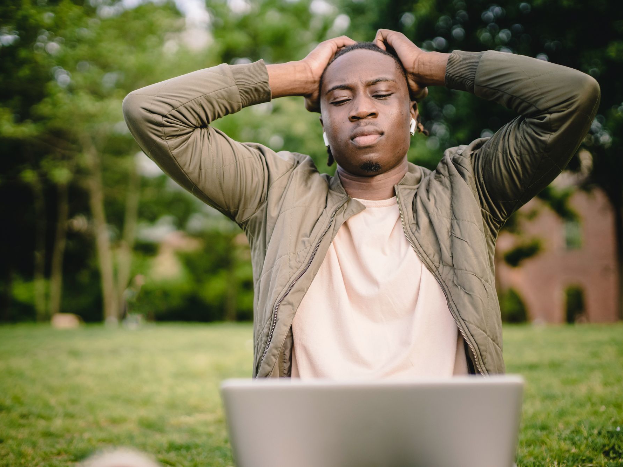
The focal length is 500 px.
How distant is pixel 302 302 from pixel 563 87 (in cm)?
146

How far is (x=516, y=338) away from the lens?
8.69 meters

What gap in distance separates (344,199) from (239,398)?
1414 mm

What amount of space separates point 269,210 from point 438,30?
877 cm

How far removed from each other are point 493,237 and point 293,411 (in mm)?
1615

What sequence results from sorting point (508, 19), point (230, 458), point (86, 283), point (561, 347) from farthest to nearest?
point (86, 283) → point (508, 19) → point (561, 347) → point (230, 458)

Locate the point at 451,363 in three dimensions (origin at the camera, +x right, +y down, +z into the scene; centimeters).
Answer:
(58, 53, 206)

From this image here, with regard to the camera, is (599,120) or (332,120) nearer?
(332,120)

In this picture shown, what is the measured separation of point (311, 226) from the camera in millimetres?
2315

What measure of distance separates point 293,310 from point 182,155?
0.88 meters

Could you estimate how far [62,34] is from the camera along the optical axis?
1128 centimetres

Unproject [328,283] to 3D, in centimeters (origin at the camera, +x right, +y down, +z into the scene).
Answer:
(8, 22, 226)

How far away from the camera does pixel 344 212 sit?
235cm

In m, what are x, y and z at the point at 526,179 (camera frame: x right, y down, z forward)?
(0.95, -0.24, 2.22)

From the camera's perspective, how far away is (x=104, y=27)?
15749 mm

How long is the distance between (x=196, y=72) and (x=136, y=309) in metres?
18.0

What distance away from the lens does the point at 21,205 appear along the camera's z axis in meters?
20.3

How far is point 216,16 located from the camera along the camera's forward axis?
848 inches

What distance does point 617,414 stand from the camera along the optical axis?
3.52 meters

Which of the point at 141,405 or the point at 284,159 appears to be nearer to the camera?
the point at 284,159

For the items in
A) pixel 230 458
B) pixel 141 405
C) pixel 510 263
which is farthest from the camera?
pixel 510 263

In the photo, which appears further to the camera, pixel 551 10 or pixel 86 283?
pixel 86 283

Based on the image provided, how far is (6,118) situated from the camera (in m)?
13.5
